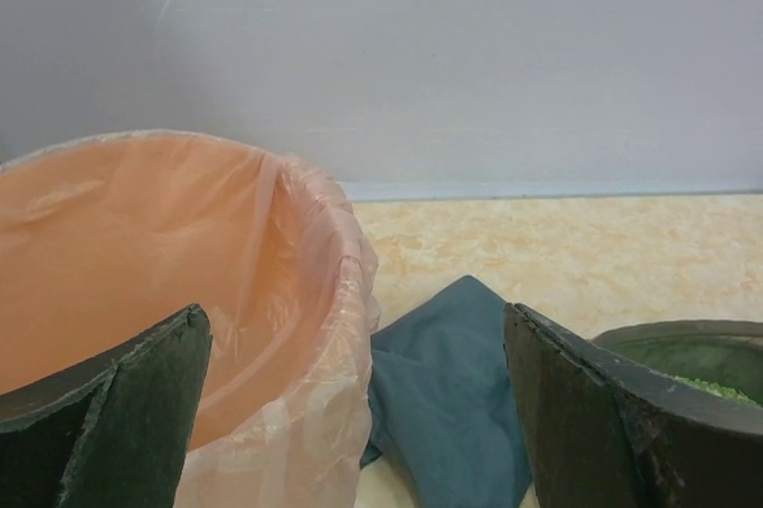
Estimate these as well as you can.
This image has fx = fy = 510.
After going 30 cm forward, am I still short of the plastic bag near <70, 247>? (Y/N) N
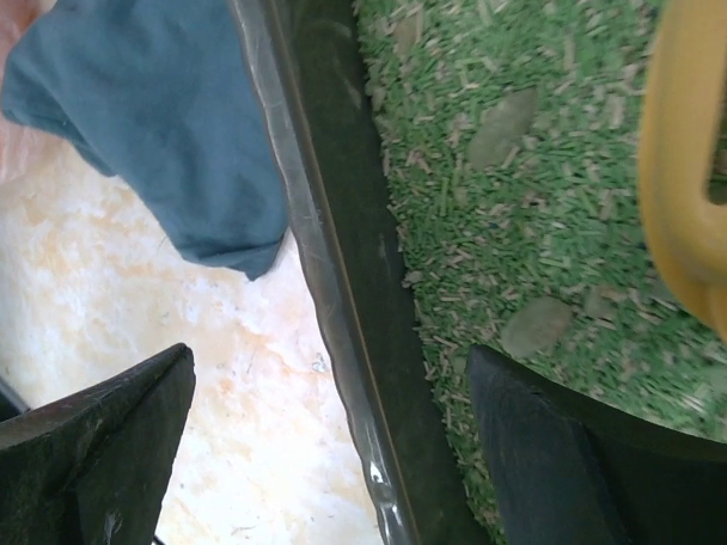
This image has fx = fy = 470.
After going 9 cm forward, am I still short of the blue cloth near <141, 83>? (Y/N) Y
